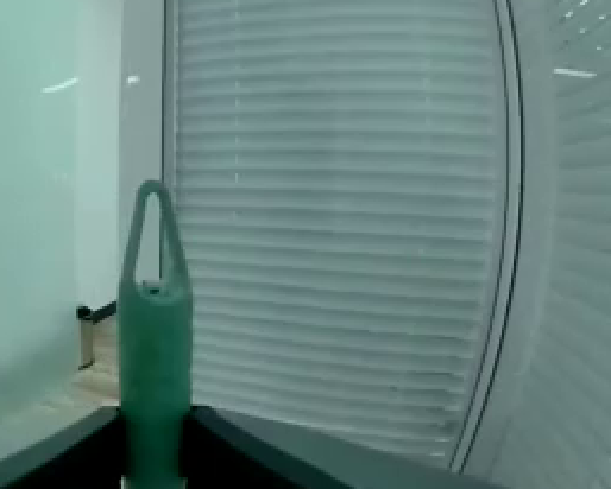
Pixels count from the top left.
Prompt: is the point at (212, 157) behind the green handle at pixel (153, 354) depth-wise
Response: Yes

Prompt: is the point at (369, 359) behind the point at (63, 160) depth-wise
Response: No

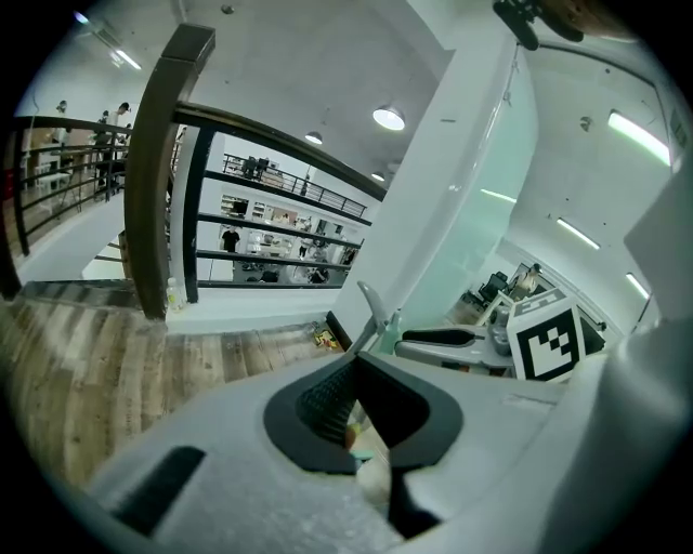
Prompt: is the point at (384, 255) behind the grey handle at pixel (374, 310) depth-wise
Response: Yes

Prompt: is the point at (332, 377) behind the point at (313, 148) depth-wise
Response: No

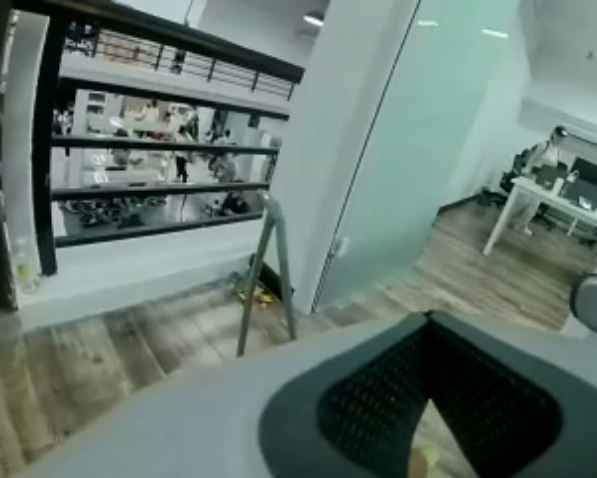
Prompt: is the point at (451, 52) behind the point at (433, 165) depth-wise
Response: No

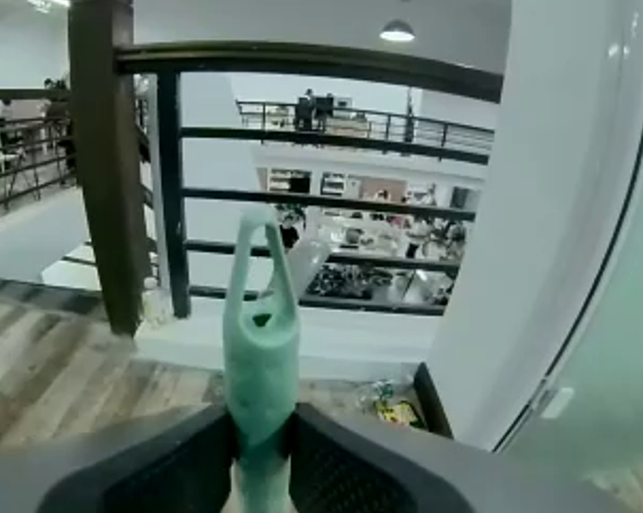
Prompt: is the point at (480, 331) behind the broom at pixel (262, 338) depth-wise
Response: Yes

